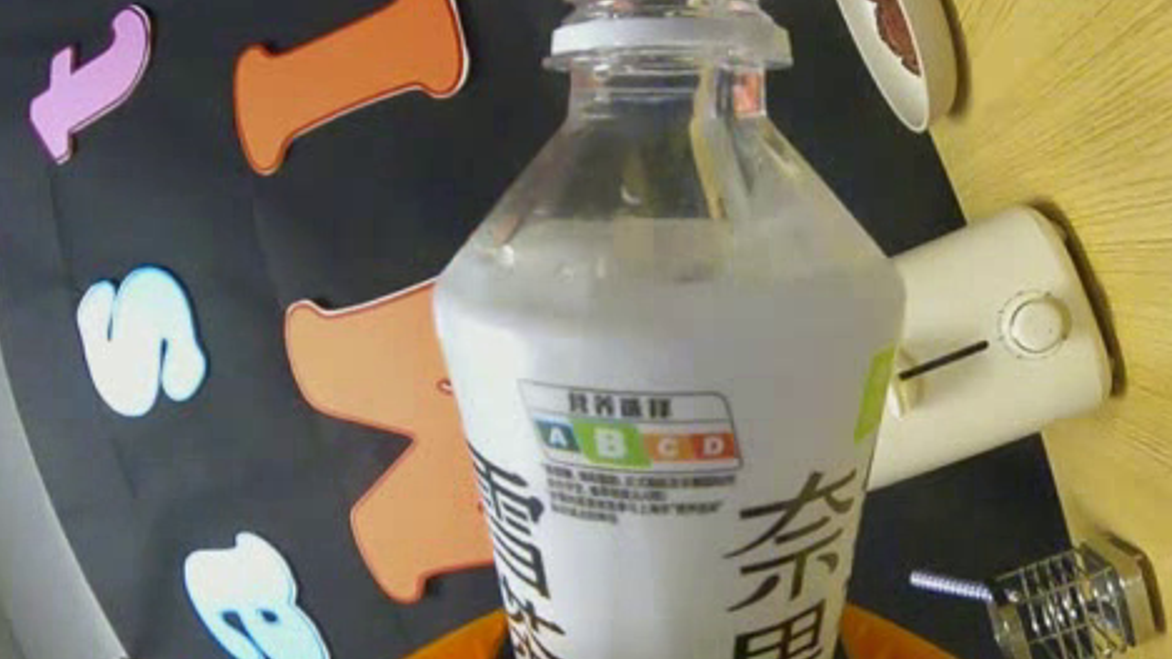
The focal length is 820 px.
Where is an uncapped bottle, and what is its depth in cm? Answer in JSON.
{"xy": [667, 439], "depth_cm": 8.2}
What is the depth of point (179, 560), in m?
0.876
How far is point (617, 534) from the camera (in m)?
0.087
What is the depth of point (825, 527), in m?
0.094
